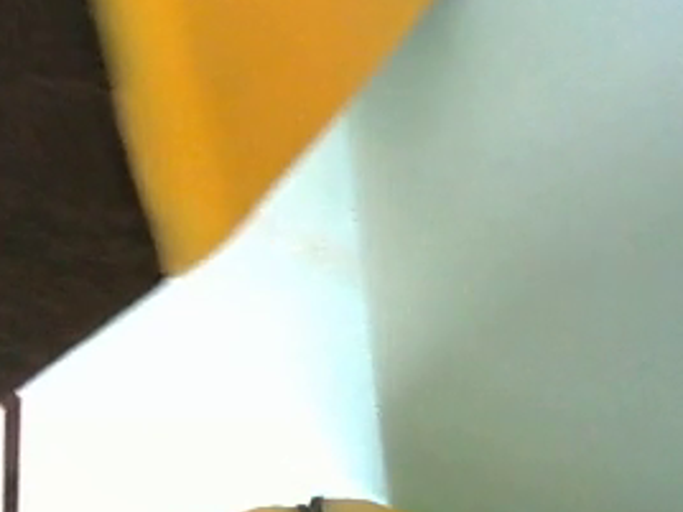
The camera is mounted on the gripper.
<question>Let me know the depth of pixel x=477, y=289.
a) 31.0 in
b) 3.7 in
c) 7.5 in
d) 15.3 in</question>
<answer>b)</answer>
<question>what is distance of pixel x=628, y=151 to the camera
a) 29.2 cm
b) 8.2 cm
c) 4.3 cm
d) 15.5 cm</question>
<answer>b)</answer>
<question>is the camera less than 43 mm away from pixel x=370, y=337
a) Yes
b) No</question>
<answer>b)</answer>
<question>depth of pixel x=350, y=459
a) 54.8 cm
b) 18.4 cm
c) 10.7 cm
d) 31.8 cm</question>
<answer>c)</answer>
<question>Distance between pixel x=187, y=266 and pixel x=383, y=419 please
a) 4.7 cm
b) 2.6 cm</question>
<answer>a)</answer>
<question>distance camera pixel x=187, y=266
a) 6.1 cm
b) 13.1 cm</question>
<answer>a)</answer>
